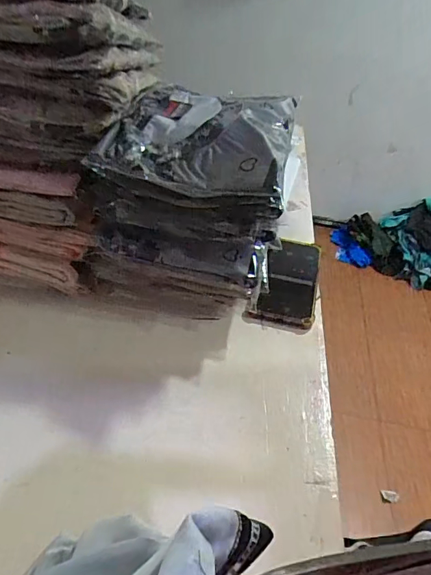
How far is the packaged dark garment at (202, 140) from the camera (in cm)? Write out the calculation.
Endpoints: (82, 159), (283, 179)
Actual size ≈ 22.0 cm
Size in pixels = √((283 − 82)² + (179 − 159)²) = 202 px
Focal length ≈ 450 px
Distance from the camera = focal length × actual size / size in pixels = 450 × 22.0 / 202 = 49.0 cm
